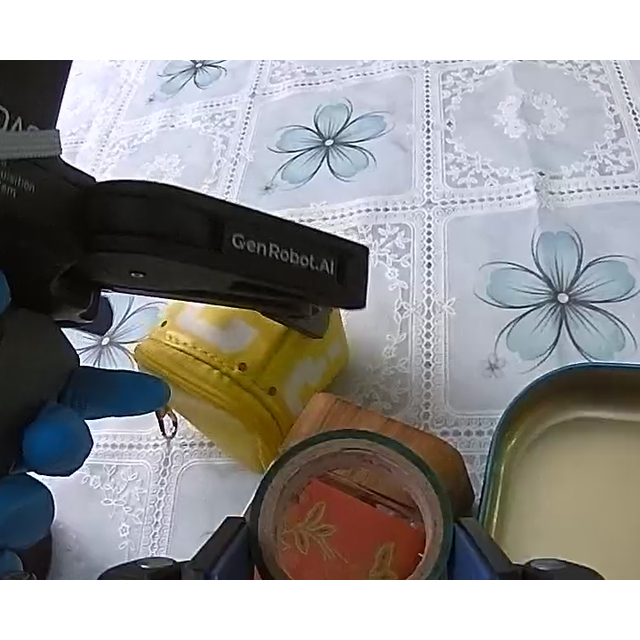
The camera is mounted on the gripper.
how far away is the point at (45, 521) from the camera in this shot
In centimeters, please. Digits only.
16.2
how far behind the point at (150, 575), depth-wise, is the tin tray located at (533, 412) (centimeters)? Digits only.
16.3
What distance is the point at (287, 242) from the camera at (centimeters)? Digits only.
18.6
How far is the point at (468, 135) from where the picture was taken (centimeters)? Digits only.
38.4
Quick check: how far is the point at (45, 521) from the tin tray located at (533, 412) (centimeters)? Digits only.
18.8
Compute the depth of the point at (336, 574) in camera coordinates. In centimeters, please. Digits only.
20.1
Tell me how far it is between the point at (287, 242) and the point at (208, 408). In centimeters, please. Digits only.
9.9
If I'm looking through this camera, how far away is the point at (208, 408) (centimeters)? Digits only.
26.0
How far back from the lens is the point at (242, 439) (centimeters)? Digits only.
26.7
